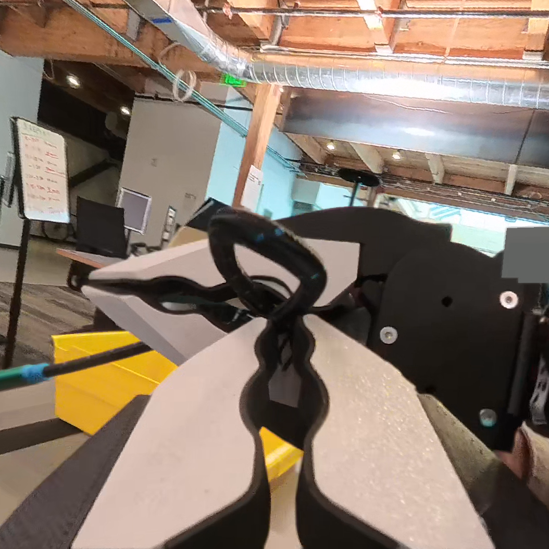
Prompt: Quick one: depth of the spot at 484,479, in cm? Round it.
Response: 7 cm.

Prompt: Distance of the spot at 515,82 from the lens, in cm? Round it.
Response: 348 cm.

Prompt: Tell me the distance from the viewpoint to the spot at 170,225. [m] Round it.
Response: 4.02 m.

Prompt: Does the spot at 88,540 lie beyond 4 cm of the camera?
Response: Yes.

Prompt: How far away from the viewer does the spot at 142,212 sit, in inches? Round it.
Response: 149 in.

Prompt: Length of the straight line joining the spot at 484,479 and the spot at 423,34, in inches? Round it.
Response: 189 in.

